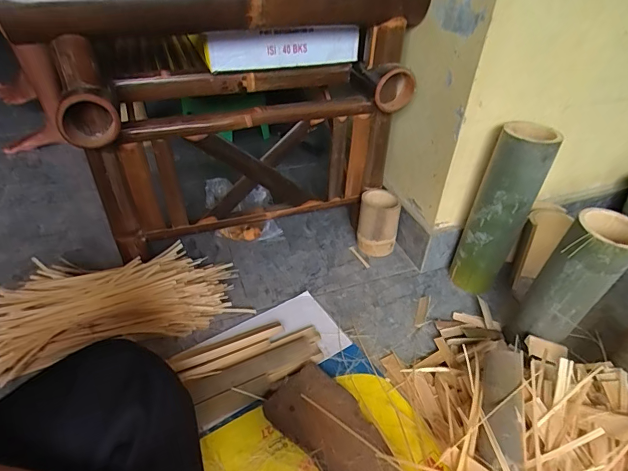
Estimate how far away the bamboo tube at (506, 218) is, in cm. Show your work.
Edges: (535, 123), (465, 292)
Actual span ≈ 33.8 cm
Span in pixels = sqrt((535 - 465)^2 + (292 - 123)^2) = 183 px
Focal length ≈ 400 px
Distance = focal length * actual span / span in pixels = 400 * 33.8 / 183 = 73.9 cm
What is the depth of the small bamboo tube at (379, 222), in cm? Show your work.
Edges: (383, 189), (373, 257)
Actual span ≈ 15.1 cm
Span in pixels = sqrt((383 - 373)^2 + (257 - 189)^2) = 69 px
Distance = focal length * actual span / span in pixels = 400 * 15.1 / 69 = 87.5 cm
